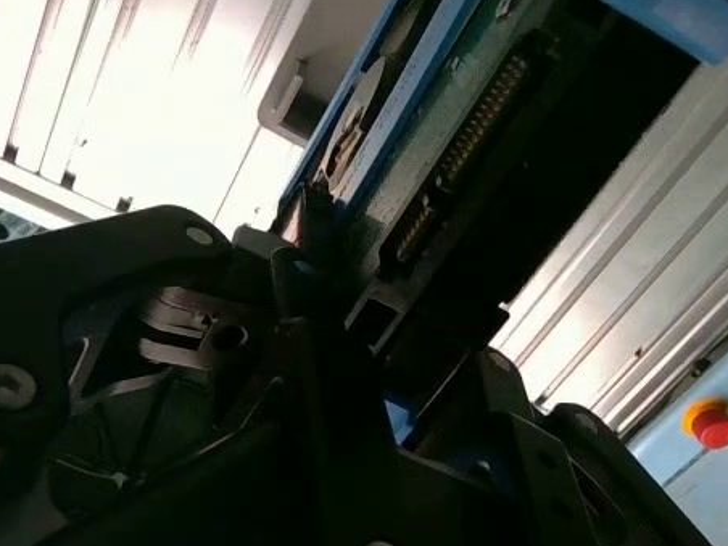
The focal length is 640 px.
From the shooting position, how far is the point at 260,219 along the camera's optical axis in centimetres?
44.6

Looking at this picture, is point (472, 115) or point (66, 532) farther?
point (472, 115)

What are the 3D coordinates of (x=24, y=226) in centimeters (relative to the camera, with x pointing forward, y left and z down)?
(130.6, 71.5, -9.9)

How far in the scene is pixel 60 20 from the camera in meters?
0.38

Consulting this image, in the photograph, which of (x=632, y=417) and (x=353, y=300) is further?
(x=632, y=417)

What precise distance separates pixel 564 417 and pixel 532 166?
0.05 meters

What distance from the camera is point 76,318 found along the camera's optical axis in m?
0.09

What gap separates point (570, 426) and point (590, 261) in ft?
1.24

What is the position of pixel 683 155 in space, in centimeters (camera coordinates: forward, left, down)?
(43.6, -21.1, -7.7)

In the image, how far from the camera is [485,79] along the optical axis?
0.362 feet

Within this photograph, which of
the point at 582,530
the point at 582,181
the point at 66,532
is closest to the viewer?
the point at 66,532

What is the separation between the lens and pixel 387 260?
0.12 meters

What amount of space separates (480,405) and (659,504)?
33mm

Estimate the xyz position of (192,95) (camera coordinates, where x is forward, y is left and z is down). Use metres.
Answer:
(0.404, 0.109, -0.112)

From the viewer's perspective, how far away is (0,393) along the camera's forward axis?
0.07 metres

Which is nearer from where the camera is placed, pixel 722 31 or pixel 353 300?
pixel 722 31

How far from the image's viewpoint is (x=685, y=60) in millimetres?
99

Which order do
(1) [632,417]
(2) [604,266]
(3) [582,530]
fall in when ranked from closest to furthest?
(3) [582,530] → (2) [604,266] → (1) [632,417]

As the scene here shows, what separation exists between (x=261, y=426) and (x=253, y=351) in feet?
0.11

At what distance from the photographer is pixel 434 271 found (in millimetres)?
116

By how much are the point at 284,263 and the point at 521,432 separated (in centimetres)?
5.1

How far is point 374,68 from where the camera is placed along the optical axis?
0.20 metres
